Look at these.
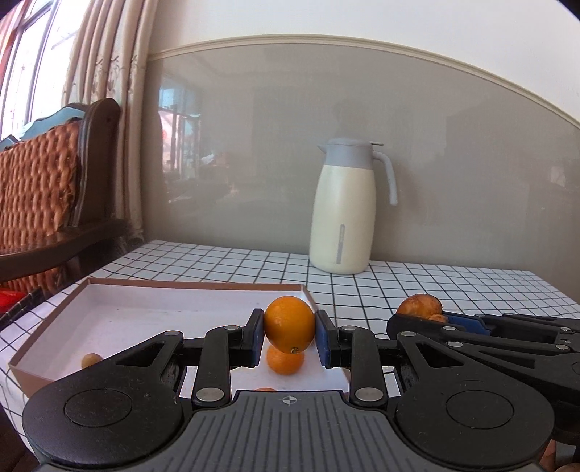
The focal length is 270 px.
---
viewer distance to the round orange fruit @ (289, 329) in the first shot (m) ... 0.133
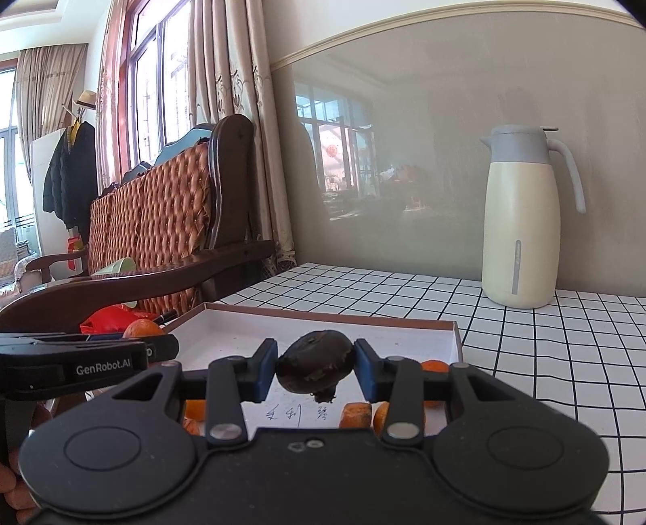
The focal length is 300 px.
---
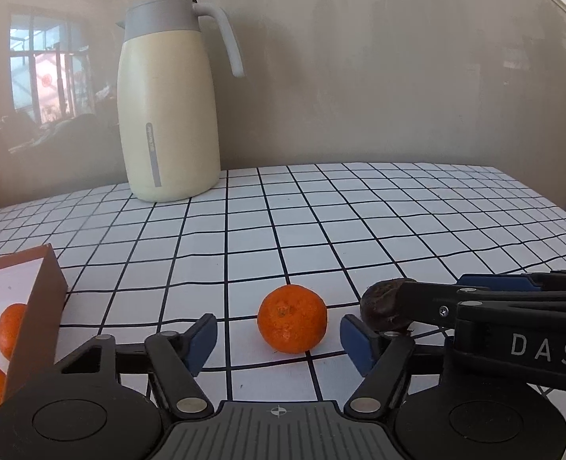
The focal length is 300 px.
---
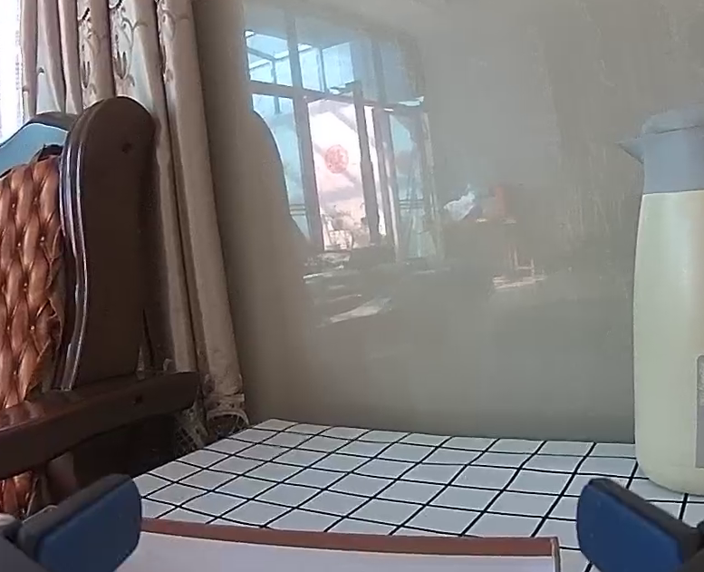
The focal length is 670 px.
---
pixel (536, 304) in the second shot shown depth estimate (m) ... 0.363
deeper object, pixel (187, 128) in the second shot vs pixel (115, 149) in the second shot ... pixel (115, 149) in the second shot
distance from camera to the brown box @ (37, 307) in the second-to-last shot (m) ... 0.139
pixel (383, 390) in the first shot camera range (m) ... 0.062
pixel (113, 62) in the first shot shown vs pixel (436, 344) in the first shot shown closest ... pixel (436, 344) in the first shot shown
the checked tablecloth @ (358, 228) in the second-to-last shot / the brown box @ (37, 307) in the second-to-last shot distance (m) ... 0.286
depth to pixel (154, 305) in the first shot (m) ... 0.352
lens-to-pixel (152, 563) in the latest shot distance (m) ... 0.389
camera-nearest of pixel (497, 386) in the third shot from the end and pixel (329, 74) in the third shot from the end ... pixel (497, 386) in the third shot from the end
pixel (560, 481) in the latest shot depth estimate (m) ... 0.494
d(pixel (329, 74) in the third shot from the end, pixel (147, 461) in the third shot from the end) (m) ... 0.759
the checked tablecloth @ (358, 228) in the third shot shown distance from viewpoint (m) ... 0.293
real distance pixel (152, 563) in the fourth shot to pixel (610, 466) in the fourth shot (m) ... 0.358
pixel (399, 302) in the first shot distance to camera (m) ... 0.442
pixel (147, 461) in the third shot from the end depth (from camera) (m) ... 0.042
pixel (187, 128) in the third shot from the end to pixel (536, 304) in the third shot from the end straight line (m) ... 1.082
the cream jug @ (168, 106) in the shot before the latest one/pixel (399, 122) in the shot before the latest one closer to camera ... cream jug @ (168, 106) in the shot before the latest one
